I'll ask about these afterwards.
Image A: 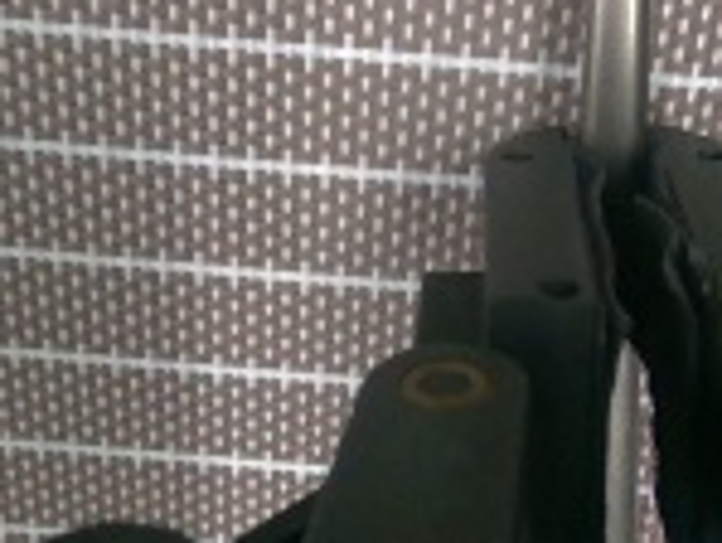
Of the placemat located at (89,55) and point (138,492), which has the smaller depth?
the placemat located at (89,55)
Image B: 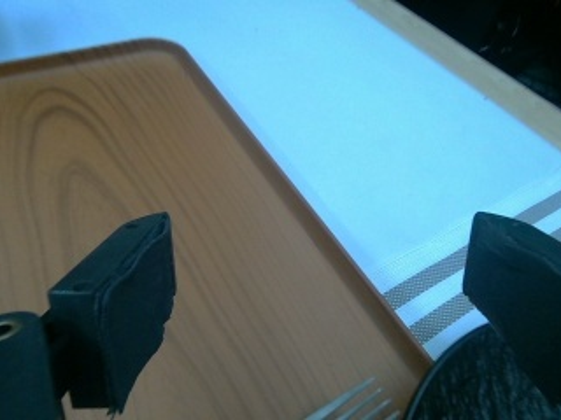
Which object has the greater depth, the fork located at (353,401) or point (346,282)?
point (346,282)
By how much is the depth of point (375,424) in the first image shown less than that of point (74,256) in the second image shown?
14.7 cm
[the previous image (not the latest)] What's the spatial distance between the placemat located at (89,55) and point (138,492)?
around 5.7 cm
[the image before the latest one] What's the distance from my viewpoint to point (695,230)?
around 7.7 cm
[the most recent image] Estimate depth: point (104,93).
around 30.3 cm
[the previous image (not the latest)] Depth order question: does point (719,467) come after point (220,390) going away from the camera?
no
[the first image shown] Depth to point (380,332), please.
around 12.3 cm
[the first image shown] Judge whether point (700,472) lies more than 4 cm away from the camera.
yes
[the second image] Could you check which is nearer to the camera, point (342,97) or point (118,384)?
point (118,384)
